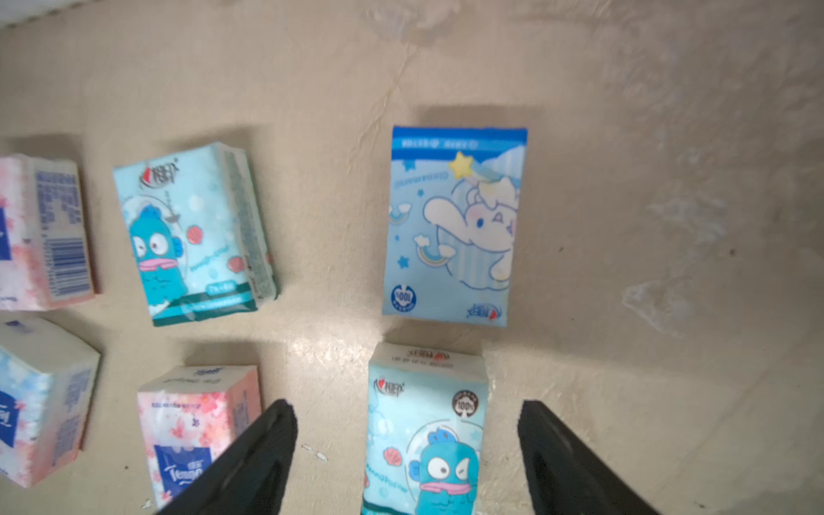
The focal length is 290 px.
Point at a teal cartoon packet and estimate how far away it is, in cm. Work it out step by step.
Location: (425, 428)
Opposite edges: (367, 428), (482, 434)
Apparent span = sqrt((482 - 367)**2 + (434 - 428)**2) = 115 px
Physical span ~ 5.1 cm
Depth = focal length * physical span / apparent span = 290 * 5.1 / 115 = 12.9 cm
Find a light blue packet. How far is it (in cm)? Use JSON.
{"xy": [452, 222], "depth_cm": 11.4}
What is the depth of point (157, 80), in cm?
15.7
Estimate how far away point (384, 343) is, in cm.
15.1
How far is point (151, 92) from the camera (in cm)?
15.9
